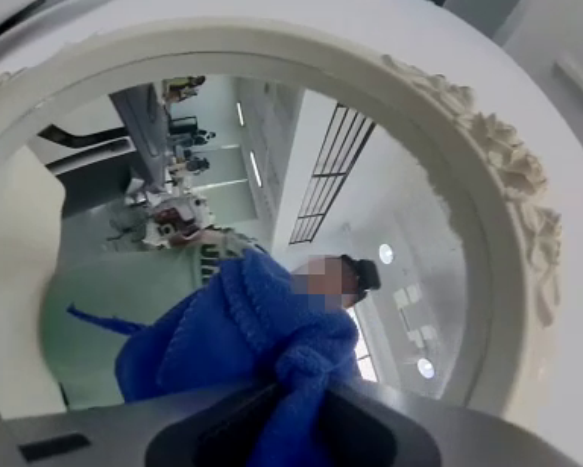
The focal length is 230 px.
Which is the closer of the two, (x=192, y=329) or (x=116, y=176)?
(x=192, y=329)

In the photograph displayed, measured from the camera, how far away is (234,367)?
0.313 ft

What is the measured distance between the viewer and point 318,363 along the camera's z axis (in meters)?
0.09

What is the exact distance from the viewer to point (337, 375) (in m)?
0.09

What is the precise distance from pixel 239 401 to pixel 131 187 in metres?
1.03

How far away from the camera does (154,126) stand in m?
0.78

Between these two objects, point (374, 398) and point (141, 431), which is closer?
point (141, 431)

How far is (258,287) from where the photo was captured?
10.9 cm

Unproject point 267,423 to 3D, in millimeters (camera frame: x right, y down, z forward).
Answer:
(-10, 77, 75)

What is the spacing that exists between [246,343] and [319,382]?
3.8 cm

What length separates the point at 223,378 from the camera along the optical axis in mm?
93

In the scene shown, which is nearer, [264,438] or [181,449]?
[181,449]

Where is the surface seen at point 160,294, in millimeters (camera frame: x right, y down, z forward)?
(-310, 138, 487)

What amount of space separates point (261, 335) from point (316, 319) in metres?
0.03

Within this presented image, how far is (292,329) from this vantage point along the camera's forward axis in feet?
0.33

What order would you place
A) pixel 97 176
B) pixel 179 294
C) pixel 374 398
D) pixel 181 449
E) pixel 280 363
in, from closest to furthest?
1. pixel 181 449
2. pixel 374 398
3. pixel 280 363
4. pixel 179 294
5. pixel 97 176

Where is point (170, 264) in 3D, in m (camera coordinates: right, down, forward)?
(-0.308, 0.074, 0.546)

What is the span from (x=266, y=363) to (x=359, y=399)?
4.5cm

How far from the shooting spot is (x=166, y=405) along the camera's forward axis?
0.198 ft

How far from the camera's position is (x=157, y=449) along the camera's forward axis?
0.128ft

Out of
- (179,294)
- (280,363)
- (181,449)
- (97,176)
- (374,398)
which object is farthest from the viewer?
(97,176)

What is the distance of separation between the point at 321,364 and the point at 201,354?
0.190 ft

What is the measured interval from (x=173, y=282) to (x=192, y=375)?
1.594 feet
